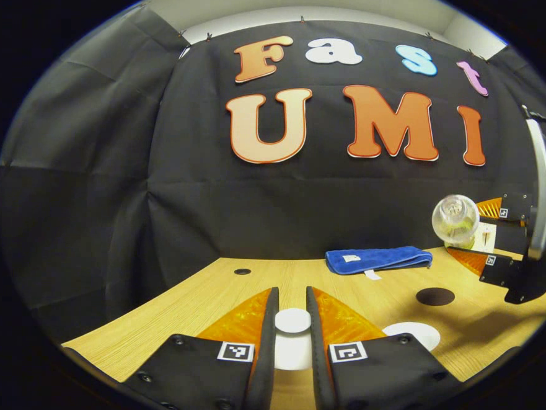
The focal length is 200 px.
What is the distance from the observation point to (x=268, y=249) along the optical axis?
2.367 ft

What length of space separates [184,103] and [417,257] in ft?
3.485

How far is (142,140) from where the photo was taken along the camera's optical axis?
58.8 centimetres

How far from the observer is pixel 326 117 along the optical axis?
0.609 meters

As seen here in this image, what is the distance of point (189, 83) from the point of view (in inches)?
25.61

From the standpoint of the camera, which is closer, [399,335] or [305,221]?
[399,335]

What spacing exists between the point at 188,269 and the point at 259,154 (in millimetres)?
579

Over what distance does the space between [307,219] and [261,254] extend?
23.0cm

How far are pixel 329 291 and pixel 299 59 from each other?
943 mm

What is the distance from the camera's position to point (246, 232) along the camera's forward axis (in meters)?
0.721

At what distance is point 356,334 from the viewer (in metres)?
0.073

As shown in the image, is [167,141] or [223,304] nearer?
[223,304]

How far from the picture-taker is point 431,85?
1.558 ft

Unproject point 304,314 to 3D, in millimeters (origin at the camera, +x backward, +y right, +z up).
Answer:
(-102, 18, -75)

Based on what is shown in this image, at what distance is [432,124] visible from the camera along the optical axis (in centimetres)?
49.6

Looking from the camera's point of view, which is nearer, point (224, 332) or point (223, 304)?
point (224, 332)

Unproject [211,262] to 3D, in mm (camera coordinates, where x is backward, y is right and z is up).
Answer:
(-741, -250, -258)

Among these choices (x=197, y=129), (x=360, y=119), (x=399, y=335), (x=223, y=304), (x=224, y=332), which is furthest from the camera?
(x=197, y=129)

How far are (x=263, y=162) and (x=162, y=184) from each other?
15.69 inches

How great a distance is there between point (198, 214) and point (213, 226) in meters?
0.078

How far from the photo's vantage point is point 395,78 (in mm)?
527

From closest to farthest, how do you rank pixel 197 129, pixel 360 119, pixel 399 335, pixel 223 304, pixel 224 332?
pixel 399 335 < pixel 224 332 < pixel 223 304 < pixel 360 119 < pixel 197 129

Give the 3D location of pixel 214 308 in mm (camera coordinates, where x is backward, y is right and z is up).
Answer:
(-357, -131, -248)
